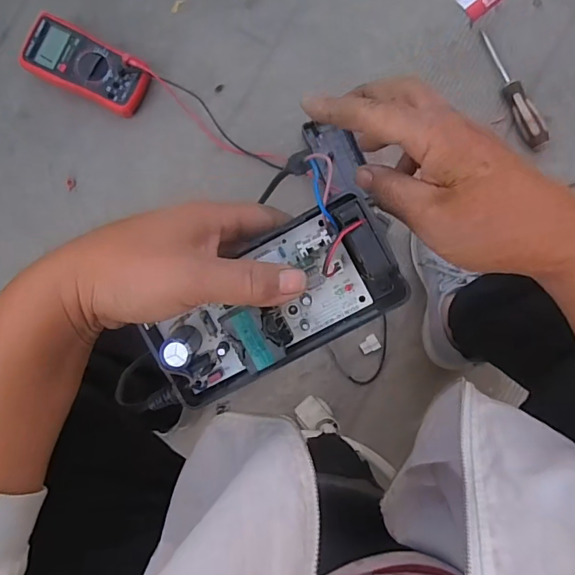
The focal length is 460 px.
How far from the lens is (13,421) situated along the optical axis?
8.32 inches

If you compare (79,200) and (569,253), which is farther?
(79,200)

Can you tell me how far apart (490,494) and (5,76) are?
2.867 ft

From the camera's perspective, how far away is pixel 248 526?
21.0 centimetres

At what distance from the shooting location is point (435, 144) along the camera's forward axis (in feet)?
0.768

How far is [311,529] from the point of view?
238mm

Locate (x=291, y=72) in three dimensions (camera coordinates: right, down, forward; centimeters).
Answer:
(0.6, -34.7, 74.0)

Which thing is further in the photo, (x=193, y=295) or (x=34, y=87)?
(x=34, y=87)

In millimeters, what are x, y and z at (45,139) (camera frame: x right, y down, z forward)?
(-396, -242, 725)

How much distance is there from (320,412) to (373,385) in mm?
98

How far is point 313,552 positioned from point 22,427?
0.153 m

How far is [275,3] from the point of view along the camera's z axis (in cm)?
74.0

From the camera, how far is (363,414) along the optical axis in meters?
0.732

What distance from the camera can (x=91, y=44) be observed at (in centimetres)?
68.8

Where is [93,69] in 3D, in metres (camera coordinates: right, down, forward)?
(-0.301, -0.338, 0.690)

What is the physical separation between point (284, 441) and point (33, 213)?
24.90 inches

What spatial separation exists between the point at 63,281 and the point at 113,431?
0.260 meters

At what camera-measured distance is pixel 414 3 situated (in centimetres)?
76.0

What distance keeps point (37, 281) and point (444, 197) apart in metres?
0.201

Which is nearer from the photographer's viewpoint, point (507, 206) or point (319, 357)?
point (507, 206)

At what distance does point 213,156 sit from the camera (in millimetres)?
726
